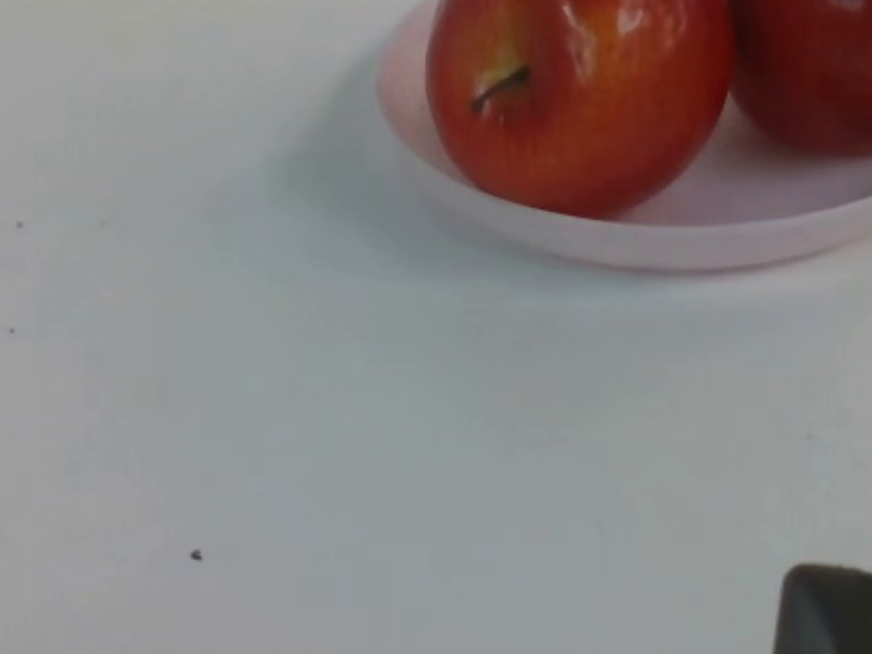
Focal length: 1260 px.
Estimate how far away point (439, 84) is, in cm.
32.9
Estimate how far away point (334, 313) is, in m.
0.347
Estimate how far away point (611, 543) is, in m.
0.278
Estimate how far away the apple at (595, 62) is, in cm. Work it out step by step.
Actual span ≈ 7.7 cm
Edge pixels: (433, 22), (726, 95)
Apparent span = √((726 - 433)² + (95 - 22)²) = 302 px
Distance from the camera = focal length · actual span / apparent span = 1260 · 7.7 / 302 = 32.1 cm
